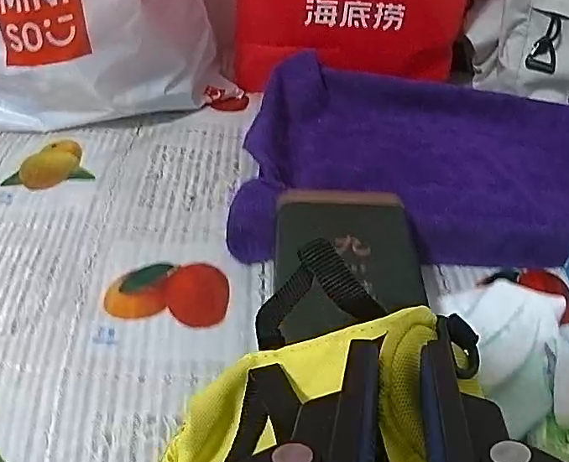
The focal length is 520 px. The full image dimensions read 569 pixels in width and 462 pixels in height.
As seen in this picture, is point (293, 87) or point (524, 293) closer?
point (524, 293)

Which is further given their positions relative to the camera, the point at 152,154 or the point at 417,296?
the point at 152,154

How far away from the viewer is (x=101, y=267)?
1.125 ft

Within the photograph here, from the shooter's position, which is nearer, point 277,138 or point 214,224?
point 214,224

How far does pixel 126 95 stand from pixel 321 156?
18.2cm

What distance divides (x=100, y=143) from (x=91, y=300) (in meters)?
0.17

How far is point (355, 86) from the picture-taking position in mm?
484

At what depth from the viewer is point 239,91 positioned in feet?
1.70

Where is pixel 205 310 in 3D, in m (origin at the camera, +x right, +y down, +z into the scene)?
(-0.051, 0.050, 0.322)

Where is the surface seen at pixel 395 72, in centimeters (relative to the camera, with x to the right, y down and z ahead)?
(11.0, -16.4, 50.4)

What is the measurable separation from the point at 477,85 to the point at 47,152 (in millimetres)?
460

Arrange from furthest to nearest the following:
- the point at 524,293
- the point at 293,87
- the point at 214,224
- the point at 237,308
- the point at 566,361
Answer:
1. the point at 293,87
2. the point at 214,224
3. the point at 237,308
4. the point at 524,293
5. the point at 566,361

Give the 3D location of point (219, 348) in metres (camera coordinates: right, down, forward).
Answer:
(-0.040, 0.070, 0.303)

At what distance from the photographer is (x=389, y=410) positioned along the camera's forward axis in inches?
4.26

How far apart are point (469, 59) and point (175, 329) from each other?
439mm

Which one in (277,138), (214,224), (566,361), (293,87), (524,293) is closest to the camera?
(566,361)

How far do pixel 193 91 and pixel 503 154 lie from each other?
0.30 metres

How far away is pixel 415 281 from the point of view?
26.5 centimetres

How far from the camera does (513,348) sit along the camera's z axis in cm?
27.1

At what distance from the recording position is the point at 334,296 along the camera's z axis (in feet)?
0.57

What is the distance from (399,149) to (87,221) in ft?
0.90

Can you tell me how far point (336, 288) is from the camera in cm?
17.3

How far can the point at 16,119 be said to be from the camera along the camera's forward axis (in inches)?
17.37
